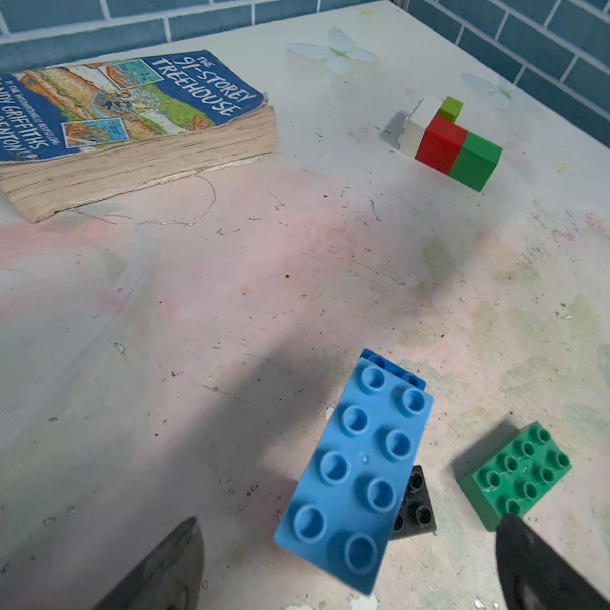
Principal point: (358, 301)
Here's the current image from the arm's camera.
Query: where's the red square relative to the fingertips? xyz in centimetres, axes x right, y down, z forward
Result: (9.3, -22.2, 24.3)
